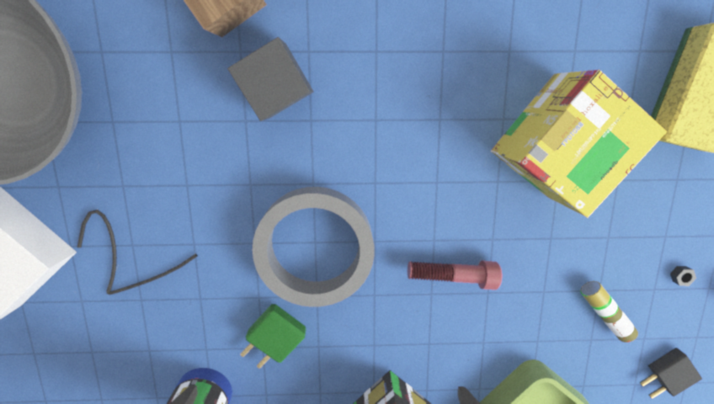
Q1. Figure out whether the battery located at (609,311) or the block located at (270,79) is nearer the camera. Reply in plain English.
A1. Of the two, the block located at (270,79) and the battery located at (609,311), the one nearest the camera is the block.

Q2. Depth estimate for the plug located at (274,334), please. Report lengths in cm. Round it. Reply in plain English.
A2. Measured from the camera, the plug located at (274,334) is 36 cm away.

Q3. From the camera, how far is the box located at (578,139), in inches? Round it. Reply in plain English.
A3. The box located at (578,139) is at a depth of 11 in.

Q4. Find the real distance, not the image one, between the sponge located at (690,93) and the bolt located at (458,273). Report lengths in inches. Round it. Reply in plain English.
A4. The sponge located at (690,93) and the bolt located at (458,273) sit about 9 in from each other.

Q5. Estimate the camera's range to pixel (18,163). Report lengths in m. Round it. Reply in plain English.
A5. The range from the camera to pixel (18,163) is 0.30 m.

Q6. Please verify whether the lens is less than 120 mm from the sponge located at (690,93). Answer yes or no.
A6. no

